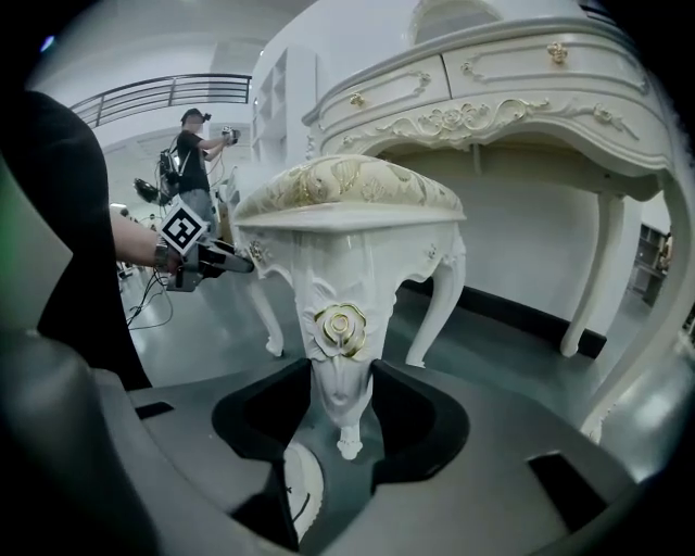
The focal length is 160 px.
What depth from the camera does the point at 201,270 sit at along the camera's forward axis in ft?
0.86

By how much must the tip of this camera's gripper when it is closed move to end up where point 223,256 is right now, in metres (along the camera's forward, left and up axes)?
(0.165, 0.233, 0.094)

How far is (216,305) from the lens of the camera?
0.73 m

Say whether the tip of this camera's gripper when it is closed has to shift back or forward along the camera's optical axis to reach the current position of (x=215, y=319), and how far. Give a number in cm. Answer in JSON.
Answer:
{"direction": "forward", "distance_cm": 51.8}

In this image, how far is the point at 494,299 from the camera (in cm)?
52.8

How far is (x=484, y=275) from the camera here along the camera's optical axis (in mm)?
547

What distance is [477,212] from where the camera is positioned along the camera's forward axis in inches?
19.29

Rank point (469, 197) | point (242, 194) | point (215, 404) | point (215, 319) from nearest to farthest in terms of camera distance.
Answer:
point (215, 404) < point (469, 197) < point (215, 319) < point (242, 194)

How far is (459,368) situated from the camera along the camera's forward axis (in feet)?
1.19

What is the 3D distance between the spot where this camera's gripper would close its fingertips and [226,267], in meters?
0.30

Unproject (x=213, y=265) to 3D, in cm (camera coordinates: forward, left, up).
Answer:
(26.8, 26.1, 2.5)

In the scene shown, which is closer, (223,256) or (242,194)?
(223,256)

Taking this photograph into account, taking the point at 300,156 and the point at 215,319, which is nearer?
the point at 215,319

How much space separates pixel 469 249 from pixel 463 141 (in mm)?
481

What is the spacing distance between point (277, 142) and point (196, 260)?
1.73 meters

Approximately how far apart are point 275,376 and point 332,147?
510mm

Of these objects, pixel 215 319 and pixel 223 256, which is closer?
pixel 223 256

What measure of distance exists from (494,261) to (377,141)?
1.932 feet

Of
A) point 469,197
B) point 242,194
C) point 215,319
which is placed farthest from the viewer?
point 242,194

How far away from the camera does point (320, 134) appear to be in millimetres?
402

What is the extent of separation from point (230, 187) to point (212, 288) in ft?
2.20

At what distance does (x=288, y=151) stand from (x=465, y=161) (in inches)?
40.26

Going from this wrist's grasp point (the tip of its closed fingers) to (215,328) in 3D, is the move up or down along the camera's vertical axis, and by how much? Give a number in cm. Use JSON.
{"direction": "down", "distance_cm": 16.2}

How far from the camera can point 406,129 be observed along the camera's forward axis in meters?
0.25

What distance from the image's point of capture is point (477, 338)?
0.45m

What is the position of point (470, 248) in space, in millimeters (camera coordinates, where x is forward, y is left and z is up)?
(556, -489, 119)

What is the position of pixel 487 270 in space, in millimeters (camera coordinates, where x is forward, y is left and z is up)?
(535, -554, 28)
